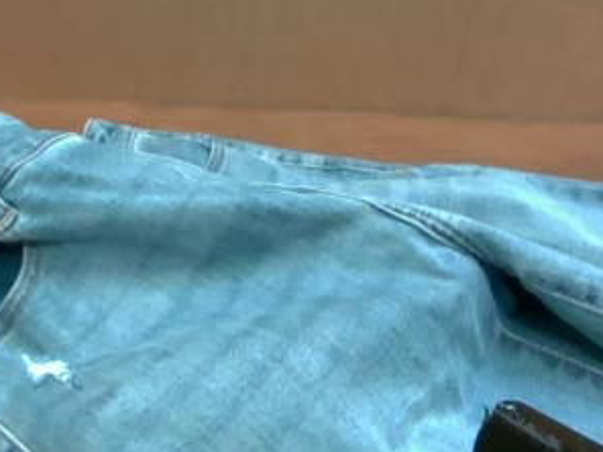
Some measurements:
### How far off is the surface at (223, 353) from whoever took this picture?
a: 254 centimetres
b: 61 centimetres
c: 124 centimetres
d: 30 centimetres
d

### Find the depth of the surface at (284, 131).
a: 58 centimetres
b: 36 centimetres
a

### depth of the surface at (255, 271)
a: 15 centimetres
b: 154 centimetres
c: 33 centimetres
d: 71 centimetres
c

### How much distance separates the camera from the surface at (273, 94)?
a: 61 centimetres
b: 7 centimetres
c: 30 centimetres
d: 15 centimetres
a

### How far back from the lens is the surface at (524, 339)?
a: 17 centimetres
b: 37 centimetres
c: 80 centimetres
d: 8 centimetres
b

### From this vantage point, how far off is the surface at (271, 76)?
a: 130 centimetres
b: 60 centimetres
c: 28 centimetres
b

